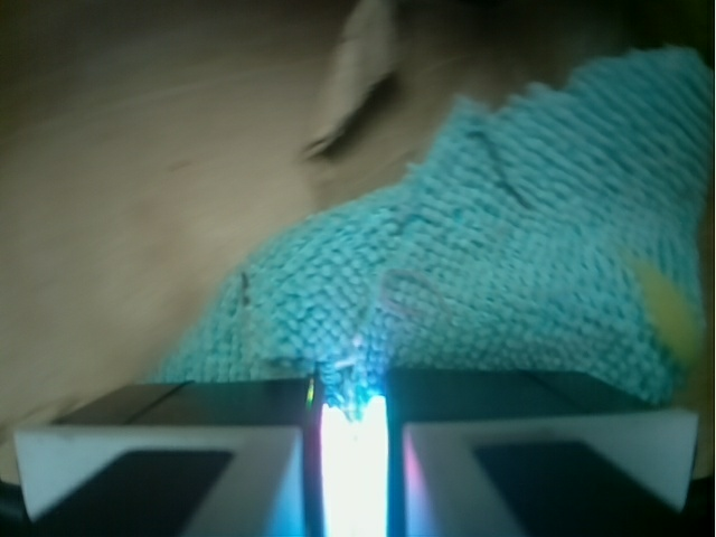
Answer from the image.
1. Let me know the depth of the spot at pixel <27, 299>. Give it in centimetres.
Its depth is about 6.9 centimetres.
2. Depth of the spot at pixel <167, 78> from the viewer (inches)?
About 3.1 inches from the camera.
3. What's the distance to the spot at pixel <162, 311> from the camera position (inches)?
Its depth is about 2.7 inches.
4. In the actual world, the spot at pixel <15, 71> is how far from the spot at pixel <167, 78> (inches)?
I'd say 1.5 inches.
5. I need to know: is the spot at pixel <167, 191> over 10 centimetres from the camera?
No
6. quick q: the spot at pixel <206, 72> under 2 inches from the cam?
No
